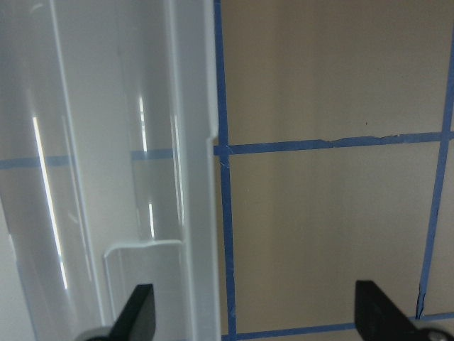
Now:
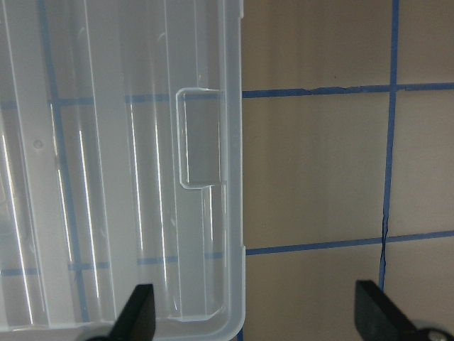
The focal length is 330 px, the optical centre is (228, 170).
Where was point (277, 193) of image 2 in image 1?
[284, 269]
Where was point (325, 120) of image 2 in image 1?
[351, 179]
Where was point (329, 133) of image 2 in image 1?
[355, 196]
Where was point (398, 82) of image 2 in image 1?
[452, 129]
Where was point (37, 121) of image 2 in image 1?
out of view
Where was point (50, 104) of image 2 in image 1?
out of view
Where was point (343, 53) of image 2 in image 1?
[379, 91]
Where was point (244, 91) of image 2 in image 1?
[241, 144]
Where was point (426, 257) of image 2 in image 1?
out of view
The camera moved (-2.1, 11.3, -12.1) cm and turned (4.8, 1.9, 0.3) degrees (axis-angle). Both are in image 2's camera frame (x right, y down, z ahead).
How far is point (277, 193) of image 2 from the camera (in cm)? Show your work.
Same point in image 1: (284, 269)
Lens distortion: small
Corrected for the turn = (284, 269) rotated by (-4.8, -1.9, -0.3) degrees = (275, 299)
Parallax in y = 299 - 193 = 106 px
Pixels from centre = 299 - 170 = 129 px
Depth = (focal length * move down - pixels from centre * move ahead) / parallax = (330 * 11.3 - 129 * (-12.1)) / 106 = (3729 - (-1560.9)) / 106 = 5289.9 / 106 = 49.9 cm
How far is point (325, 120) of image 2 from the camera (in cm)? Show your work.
Same point in image 1: (351, 179)
Lens distortion: small
Corrected for the turn = (351, 179) rotated by (-4.8, -1.9, -0.3) degrees = (339, 206)
Parallax in y = 206 - 120 = 86 px
Pixels from centre = 206 - 170 = 36 px
Depth = (focal length * move down - pixels from centre * move ahead) / parallax = (330 * 11.3 - 36 * (-12.1)) / 86 = (3729 - (-435.6)) / 86 = 4164.6 / 86 = 48.4 cm
